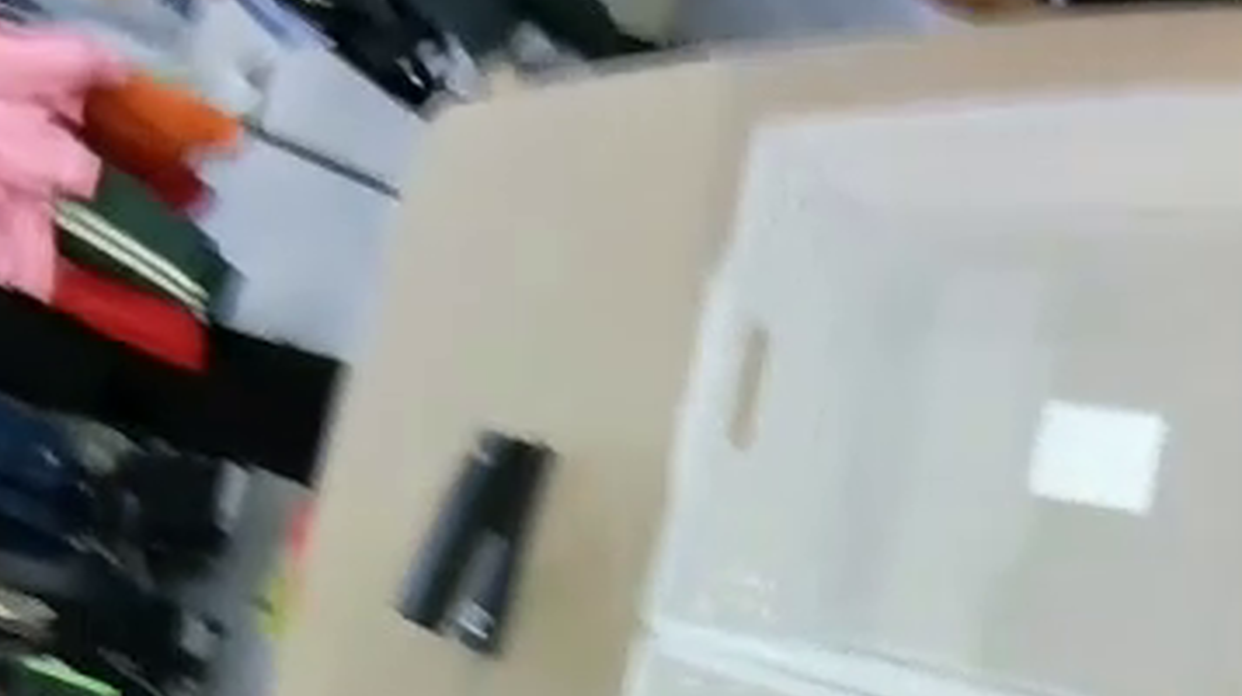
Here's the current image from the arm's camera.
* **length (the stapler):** 111 millimeters
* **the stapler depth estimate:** 667 millimeters
